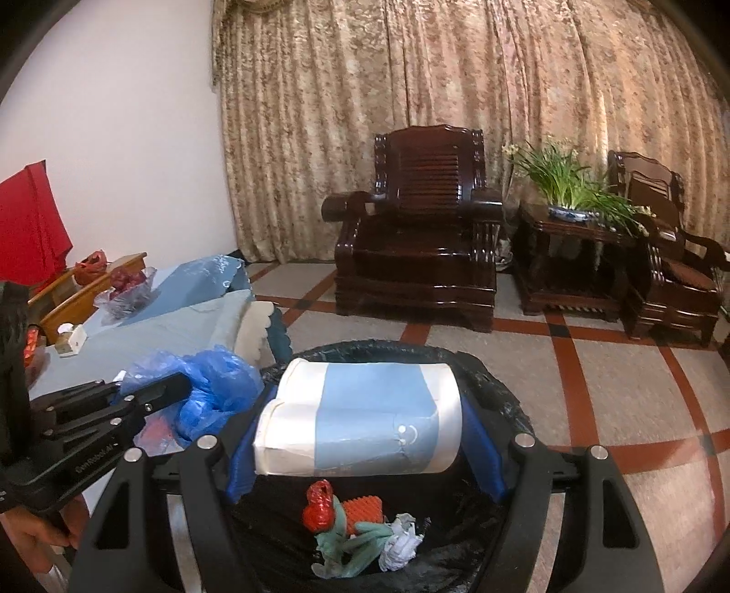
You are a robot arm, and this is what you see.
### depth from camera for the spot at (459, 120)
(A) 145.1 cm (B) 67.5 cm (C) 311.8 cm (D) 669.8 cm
A

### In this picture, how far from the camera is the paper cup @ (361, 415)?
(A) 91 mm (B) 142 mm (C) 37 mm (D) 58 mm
A

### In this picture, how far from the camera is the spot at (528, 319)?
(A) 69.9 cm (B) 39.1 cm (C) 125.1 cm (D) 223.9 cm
C

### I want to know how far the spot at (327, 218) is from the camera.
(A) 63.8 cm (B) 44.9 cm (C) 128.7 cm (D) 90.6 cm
C

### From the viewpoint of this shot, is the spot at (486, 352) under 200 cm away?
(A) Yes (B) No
A

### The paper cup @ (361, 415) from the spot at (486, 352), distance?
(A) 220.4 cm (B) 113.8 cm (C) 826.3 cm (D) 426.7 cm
B

